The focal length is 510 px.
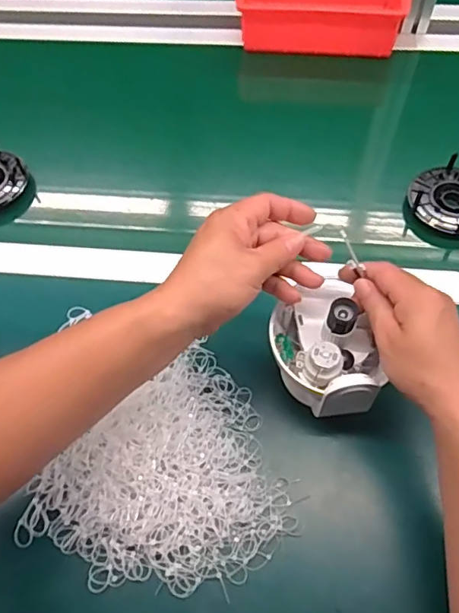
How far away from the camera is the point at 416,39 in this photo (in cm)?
77.6

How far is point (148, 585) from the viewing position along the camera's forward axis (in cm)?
42.0

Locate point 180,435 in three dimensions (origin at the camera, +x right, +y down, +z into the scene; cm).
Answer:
(-4.4, 11.5, 45.7)

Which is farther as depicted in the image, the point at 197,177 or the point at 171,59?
the point at 197,177

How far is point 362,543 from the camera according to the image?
0.430 meters

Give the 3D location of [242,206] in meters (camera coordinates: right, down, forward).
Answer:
(0.010, -0.077, 0.392)

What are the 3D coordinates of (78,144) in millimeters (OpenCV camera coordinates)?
(-288, -308, 975)

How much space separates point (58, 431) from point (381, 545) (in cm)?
28.1

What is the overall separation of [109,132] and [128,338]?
765 millimetres

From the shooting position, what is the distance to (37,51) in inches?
33.27

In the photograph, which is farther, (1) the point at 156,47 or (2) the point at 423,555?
(1) the point at 156,47

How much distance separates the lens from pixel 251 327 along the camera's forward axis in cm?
51.8

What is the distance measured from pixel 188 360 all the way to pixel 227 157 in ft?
2.324

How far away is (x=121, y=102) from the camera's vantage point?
0.982 m

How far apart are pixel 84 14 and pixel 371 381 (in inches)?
32.60

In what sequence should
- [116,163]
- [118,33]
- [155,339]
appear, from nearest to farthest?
1. [155,339]
2. [118,33]
3. [116,163]

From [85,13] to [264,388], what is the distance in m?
0.762

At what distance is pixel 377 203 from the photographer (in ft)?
3.488

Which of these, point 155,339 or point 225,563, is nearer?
point 155,339

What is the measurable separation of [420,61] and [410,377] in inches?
25.60

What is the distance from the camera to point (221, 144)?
1095 millimetres

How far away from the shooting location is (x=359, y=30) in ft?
2.402

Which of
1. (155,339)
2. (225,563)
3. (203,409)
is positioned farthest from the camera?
(203,409)
